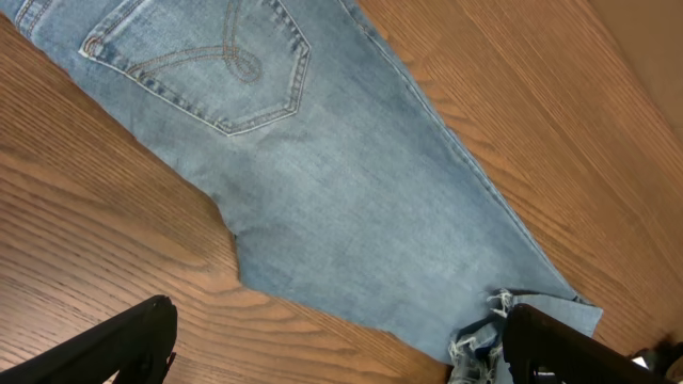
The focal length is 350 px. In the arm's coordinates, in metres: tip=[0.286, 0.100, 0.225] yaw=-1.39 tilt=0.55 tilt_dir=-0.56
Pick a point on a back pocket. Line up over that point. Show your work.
Back pocket: at (215, 53)
Going straight down, the gripper lands at: (242, 215)
Gap right in the picture ≈ -0.022 m
Gap up in the picture ≈ 0.138 m
Picture right, in the arm's axes = (cos(yaw), sin(yaw)) = (cos(-1.39), sin(-1.39)) = (0.180, -0.984)
Picture up, in the arm's axes = (-sin(yaw), cos(yaw)) = (0.984, 0.180)
Move = gap right × picture right + gap up × picture up = -0.022 × (0.180, -0.984) + 0.138 × (0.984, 0.180) = (0.132, 0.046) m
Target = tip + move = (0.286, 0.100) + (0.132, 0.046) = (0.418, 0.146) m
Distance to move = √(0.132² + 0.046²) = 0.140 m
Lined up to begin with (within 0.02 m)? 0.140 ≥ 0.02, so no
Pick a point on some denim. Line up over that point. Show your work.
Denim: at (261, 90)
Going straight down, the gripper lands at: (242, 215)
Gap right in the picture ≈ 0.017 m
Gap up in the picture ≈ 0.112 m
Picture right, in the arm's axes = (cos(yaw), sin(yaw)) = (cos(-1.39), sin(-1.39)) = (0.180, -0.984)
Picture up, in the arm's axes = (-sin(yaw), cos(yaw)) = (0.984, 0.180)
Move = gap right × picture right + gap up × picture up = 0.017 × (0.180, -0.984) + 0.112 × (0.984, 0.180) = (0.113, 0.003) m
Target = tip + move = (0.286, 0.100) + (0.113, 0.003) = (0.399, 0.103) m
Distance to move = √(0.113² + 0.003²) = 0.113 m
Lined up to begin with (within 0.02 m)? 0.113 ≥ 0.02, so no
